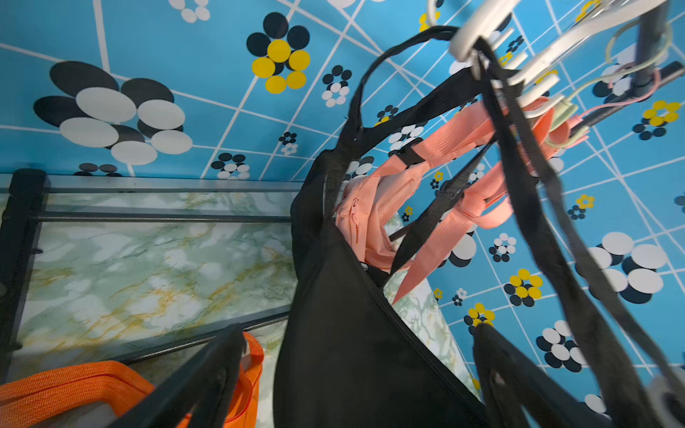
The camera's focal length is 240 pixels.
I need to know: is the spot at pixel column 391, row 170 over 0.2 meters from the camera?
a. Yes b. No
a.
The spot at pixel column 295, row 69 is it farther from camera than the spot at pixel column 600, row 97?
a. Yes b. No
b.
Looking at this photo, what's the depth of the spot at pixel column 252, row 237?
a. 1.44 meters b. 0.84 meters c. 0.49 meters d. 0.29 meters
c.
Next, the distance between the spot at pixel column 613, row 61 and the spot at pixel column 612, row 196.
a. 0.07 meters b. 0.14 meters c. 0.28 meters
c.
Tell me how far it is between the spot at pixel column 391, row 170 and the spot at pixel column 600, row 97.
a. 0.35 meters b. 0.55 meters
b.
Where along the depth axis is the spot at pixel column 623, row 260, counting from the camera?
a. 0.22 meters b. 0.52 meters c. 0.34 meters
b.
